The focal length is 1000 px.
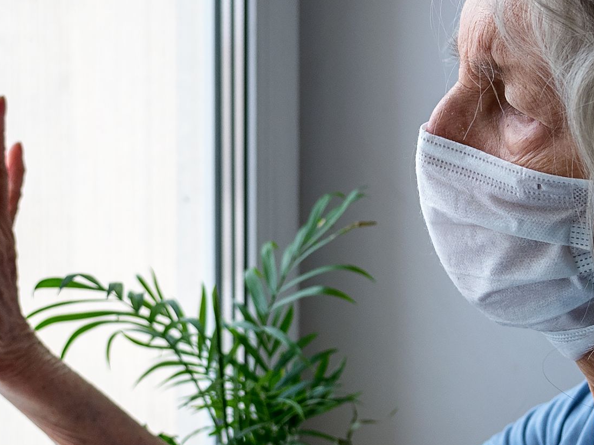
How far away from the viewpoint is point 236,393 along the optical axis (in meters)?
1.12

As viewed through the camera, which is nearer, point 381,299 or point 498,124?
point 498,124

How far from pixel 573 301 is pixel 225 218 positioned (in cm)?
66

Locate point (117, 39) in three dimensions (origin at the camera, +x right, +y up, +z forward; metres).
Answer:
(-0.22, 0.23, 1.27)

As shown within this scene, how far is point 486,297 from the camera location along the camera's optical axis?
846 mm

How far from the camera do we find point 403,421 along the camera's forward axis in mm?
1407

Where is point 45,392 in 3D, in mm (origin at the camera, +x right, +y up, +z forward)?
(-239, -164, 991)

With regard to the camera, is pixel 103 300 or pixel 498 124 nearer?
pixel 498 124

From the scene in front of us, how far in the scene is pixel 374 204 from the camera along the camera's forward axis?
141 centimetres

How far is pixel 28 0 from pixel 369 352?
2.12ft

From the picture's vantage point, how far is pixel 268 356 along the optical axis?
113 centimetres

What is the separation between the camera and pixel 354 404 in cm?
142

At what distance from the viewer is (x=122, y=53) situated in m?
1.27

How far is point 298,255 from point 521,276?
442mm

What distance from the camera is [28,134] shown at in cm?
116

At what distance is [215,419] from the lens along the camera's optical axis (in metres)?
1.10

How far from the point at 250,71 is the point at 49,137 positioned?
296 millimetres

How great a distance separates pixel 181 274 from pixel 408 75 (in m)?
0.41

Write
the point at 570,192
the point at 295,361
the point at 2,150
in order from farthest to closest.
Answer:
the point at 295,361
the point at 2,150
the point at 570,192

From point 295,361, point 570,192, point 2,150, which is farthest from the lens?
point 295,361

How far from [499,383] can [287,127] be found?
0.46 m

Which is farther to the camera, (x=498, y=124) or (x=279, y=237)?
(x=279, y=237)

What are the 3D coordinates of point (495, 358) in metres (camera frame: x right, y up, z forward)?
(0.27, -0.19, 1.35)
